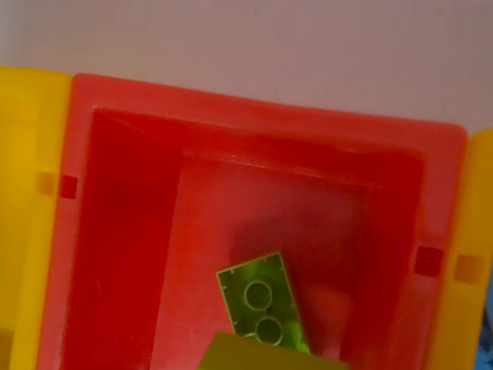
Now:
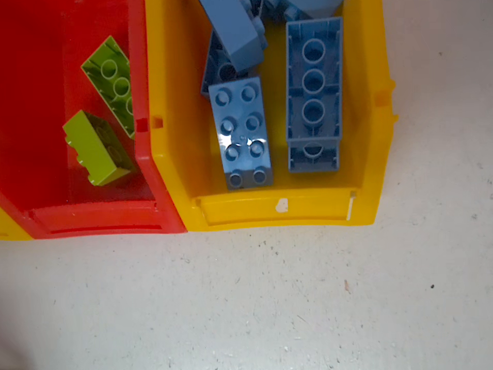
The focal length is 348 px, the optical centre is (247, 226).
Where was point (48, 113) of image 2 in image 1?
[141, 318]
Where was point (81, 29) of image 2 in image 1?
[211, 185]
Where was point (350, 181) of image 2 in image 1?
out of view
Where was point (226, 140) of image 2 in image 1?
out of view
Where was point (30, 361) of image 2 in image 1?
out of view
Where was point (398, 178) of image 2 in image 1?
out of view
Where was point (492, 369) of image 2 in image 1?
out of view
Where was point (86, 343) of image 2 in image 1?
out of view
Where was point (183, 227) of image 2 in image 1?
out of view
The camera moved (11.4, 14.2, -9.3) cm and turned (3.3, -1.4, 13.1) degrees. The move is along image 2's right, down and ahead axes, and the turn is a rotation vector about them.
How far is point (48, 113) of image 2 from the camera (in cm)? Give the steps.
Match in image 1: (141, 318)
Lens distortion: small, but non-square pixels can throw off triangulation
Depth by eye: about 26.4 cm
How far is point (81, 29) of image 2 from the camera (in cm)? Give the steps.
Match in image 1: (211, 185)
Lens distortion: small, but non-square pixels can throw off triangulation
Depth by eye: about 27.8 cm
